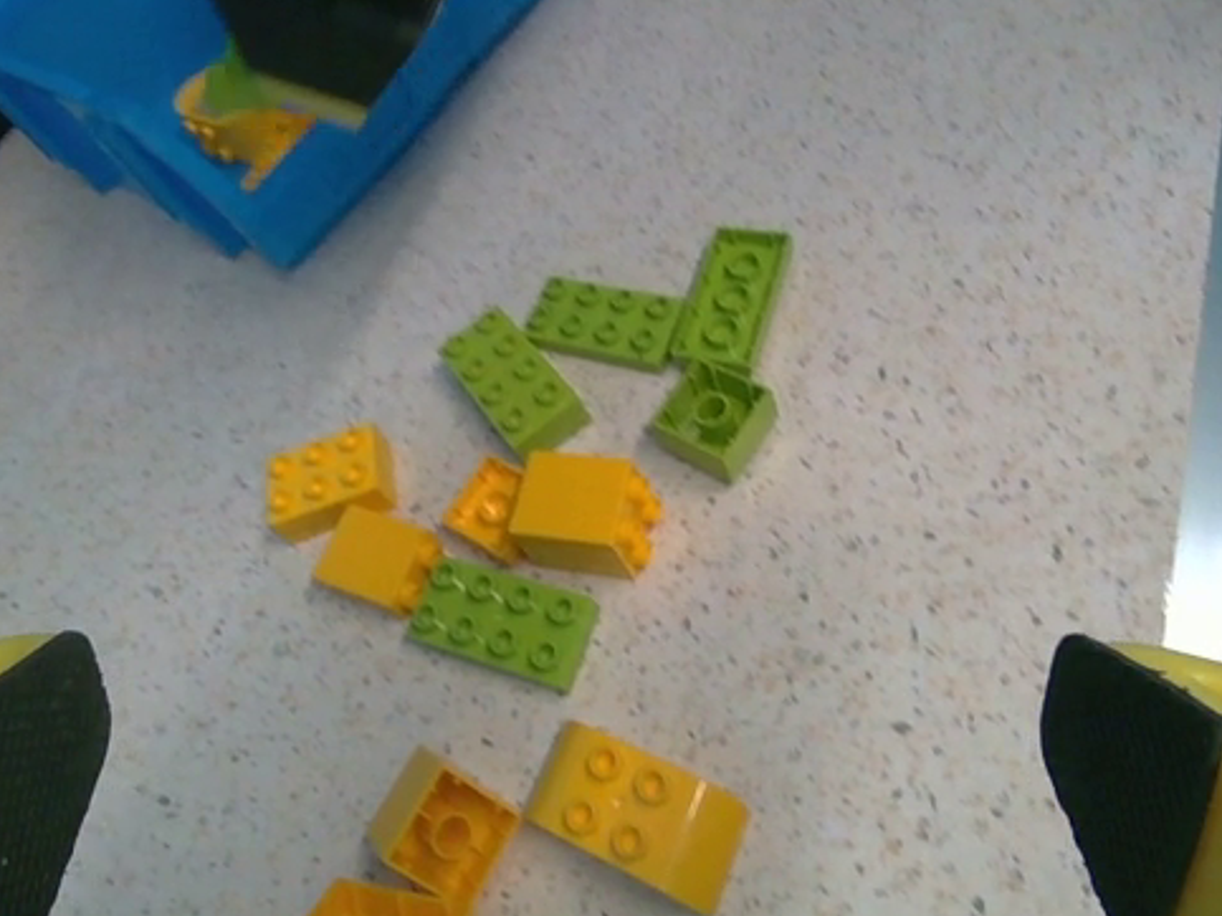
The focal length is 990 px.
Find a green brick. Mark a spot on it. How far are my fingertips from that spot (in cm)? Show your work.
Where the fingertips would meet: at (572, 691), depth: about 9.3 cm
Green brick: at (499, 621), depth: about 34.1 cm
Forward = object depth - fingertip depth = 34.1 - 9.3 = 24.8 cm
Right of the fingertips: about -2.2 cm
Down from the fingertips: about 6.6 cm
Straight-line distance = sqrt(forward^2 + right^2 + down^2) = sqrt(24.8^2 + (-2.2)^2 + 6.6^2) = 25.8 cm
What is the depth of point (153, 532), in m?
0.43
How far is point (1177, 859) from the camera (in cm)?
7.4
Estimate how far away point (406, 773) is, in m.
0.32
